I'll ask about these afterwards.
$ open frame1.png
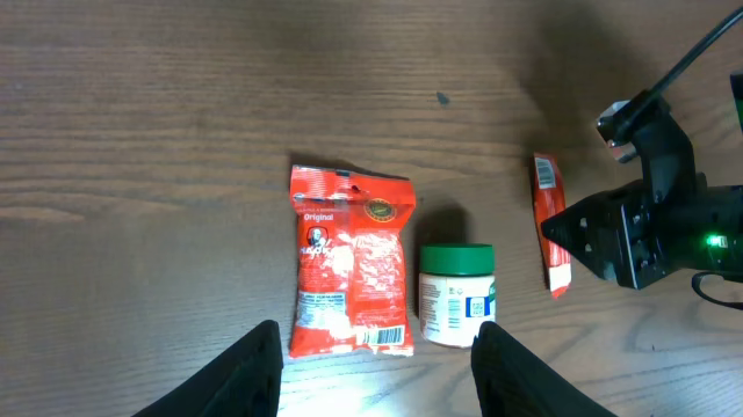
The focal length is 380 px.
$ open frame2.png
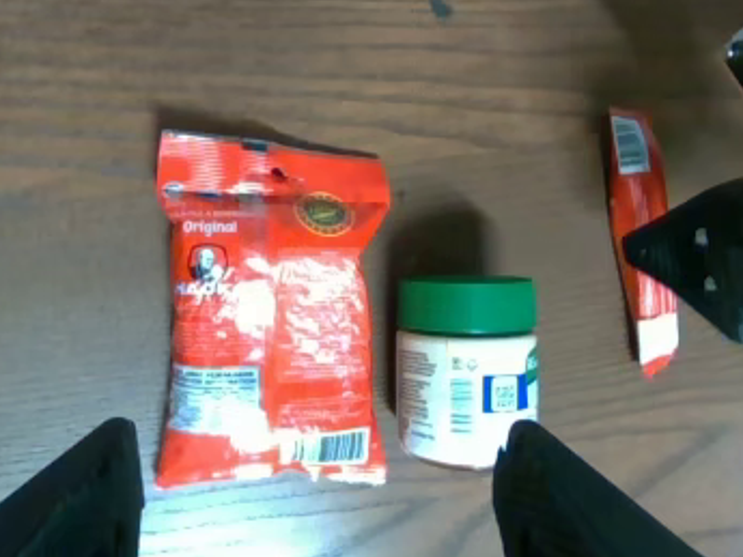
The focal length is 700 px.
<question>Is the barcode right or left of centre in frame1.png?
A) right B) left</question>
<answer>A</answer>
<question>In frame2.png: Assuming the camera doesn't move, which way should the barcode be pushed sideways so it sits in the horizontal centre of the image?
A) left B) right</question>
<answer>A</answer>
